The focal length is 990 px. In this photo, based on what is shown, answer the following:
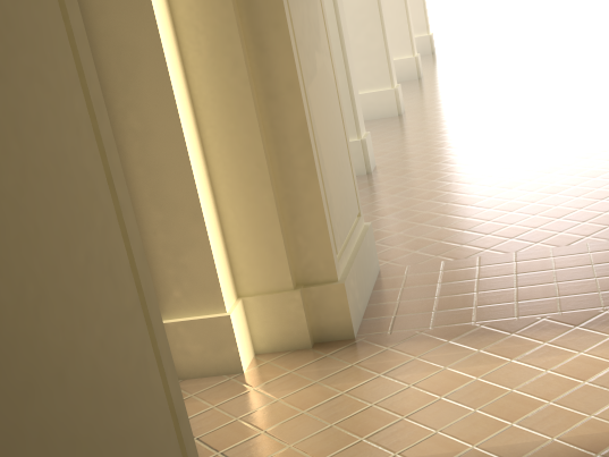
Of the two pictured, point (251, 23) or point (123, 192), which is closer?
point (123, 192)

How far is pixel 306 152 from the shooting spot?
672cm

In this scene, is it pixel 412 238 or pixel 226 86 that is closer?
pixel 226 86

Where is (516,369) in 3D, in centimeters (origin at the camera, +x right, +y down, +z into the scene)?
(130, 86, 597)

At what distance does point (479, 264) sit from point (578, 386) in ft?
8.22

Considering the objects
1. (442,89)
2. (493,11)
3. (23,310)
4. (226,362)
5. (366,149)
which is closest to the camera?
(23,310)

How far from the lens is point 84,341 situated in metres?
3.16

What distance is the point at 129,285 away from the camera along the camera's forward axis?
355 cm

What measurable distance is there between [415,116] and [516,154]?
393cm

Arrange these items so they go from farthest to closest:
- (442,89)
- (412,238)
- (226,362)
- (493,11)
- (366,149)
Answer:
(493,11)
(442,89)
(366,149)
(412,238)
(226,362)

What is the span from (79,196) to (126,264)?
0.36 meters

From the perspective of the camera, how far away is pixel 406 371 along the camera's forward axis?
20.6ft

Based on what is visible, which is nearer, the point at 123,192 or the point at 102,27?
the point at 123,192

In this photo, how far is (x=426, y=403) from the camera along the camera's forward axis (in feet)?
18.9

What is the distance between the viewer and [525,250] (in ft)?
26.7

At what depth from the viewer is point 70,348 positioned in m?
3.07

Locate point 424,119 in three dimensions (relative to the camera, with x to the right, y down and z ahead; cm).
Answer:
(180, -162, 1487)

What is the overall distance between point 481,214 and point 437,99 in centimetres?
738

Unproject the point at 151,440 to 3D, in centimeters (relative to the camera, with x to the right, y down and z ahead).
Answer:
(-54, 75, 353)

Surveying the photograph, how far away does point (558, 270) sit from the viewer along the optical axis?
7.51m

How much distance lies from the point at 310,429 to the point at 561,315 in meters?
2.02

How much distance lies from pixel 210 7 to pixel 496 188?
183 inches

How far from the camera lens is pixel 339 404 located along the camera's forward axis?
6003 millimetres
